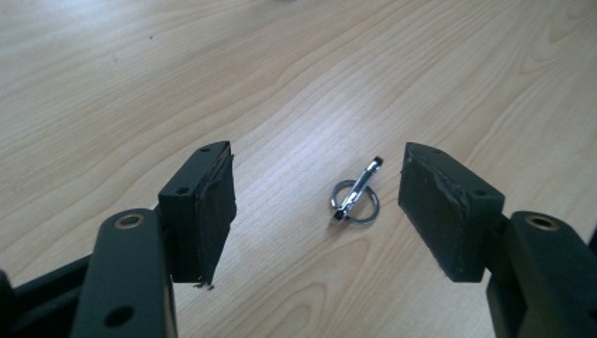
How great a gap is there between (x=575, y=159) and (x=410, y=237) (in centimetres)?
15.4

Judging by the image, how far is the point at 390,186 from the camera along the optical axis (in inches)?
7.82

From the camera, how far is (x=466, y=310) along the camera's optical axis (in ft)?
0.552

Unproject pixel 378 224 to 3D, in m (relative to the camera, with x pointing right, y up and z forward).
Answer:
(0.048, -0.034, 0.186)

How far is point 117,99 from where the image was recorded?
20.5 centimetres

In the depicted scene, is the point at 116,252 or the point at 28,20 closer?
the point at 116,252

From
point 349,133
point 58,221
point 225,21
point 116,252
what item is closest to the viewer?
point 116,252

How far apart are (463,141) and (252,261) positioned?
0.172m

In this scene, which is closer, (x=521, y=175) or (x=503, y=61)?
(x=521, y=175)

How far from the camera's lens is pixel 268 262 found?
16.8cm

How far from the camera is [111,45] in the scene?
0.743 feet

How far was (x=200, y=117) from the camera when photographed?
20.6 centimetres

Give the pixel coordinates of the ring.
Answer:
[355, 200]

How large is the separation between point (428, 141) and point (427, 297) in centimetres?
10.7

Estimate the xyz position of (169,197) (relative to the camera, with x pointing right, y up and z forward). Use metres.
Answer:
(-0.032, -0.007, 0.075)

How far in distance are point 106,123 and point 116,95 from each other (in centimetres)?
2.3

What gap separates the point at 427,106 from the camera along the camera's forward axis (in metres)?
0.235

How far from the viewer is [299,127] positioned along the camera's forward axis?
212mm
